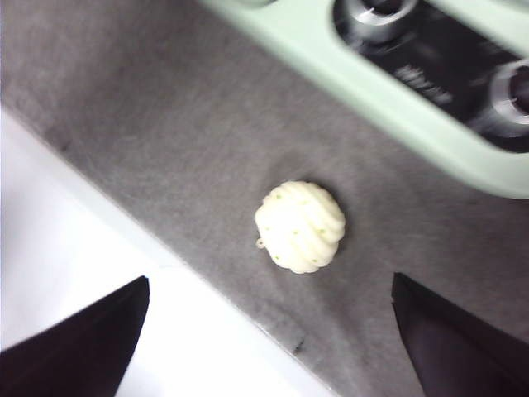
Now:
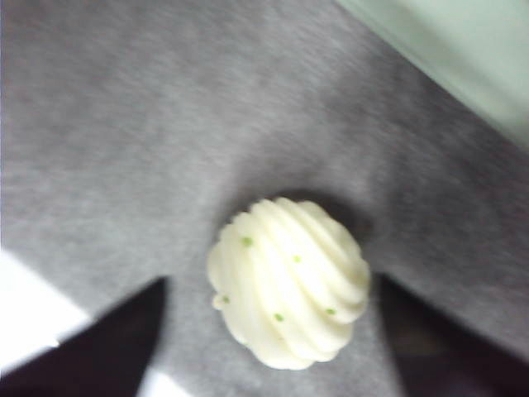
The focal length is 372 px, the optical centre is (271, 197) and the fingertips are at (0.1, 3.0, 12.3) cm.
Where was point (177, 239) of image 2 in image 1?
[236, 210]
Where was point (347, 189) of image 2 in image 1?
[332, 180]
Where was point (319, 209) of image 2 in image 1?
[317, 185]
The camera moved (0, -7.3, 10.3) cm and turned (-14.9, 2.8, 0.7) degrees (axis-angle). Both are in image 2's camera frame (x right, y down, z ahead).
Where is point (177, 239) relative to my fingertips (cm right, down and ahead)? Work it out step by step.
Same point in image 1: (236, 210)
Lens distortion: small
With the camera's turn undone = (236, 210) rotated by (14.9, -2.8, -0.7) degrees = (216, 112)
Disparity in y = 112 - 239 = -127 px
Pixels from centre = 112 - 197 = -85 px
Depth = (focal length · move down - pixels from centre · move ahead) / disparity = (372 · (-7.3) - (-85) · 10.3) / (-127) = (-2715.6 - (-875.5)) / (-127) = -1840.1 / (-127) = 14.5 cm
Right of the camera = (x - centre x) · depth / focal length = (177 - 271) · 14.5 / 372 = -3.7 cm
Down from the camera = (y - centre y) · depth / focal length = (239 - 197) · 14.5 / 372 = 1.6 cm
From the fingertips = (right, down, depth) - fingertips = (-3.7, 1.6, 14.5) - (0.1, 3.0, 12.3) = (-3.8, -1.4, 2.2) cm
Would the fingertips close on that exact spot? no
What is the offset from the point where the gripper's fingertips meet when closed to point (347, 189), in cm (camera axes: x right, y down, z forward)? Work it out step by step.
Same point in image 1: (332, 180)
Lens distortion: small
With the camera's turn undone = (332, 180) rotated by (14.9, -2.8, -0.7) degrees = (315, 79)
Disparity in y = 79 - 189 = -110 px
Pixels from centre = 79 - 197 = -118 px
Depth = (focal length · move down - pixels from centre · move ahead) / disparity = (372 · (-7.3) - (-118) · 10.3) / (-110) = (-2715.6 - (-1215.4)) / (-110) = -1500.2 / (-110) = 13.6 cm
Right of the camera = (x - centre x) · depth / focal length = (347 - 271) · 13.6 / 372 = 2.8 cm
Down from the camera = (y - centre y) · depth / focal length = (189 - 197) · 13.6 / 372 = -0.3 cm
From the fingertips = (right, down, depth) - fingertips = (2.8, -0.3, 13.6) - (0.1, 3.0, 12.3) = (2.7, -3.3, 1.3) cm
Would the fingertips close on that exact spot? no
